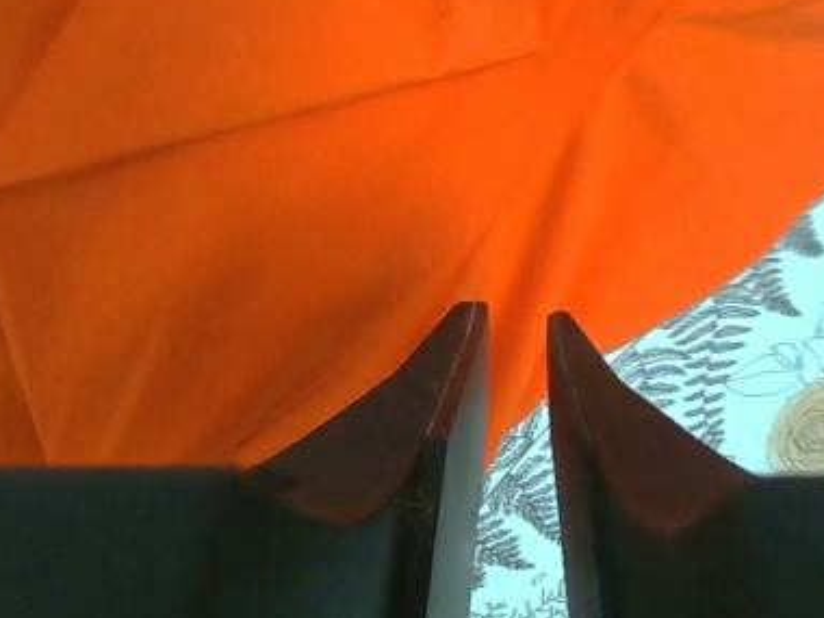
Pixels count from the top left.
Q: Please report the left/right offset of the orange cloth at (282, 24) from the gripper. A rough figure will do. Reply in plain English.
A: About 45 millimeters to the left, I think.
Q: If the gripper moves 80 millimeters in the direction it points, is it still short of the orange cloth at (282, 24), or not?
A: no
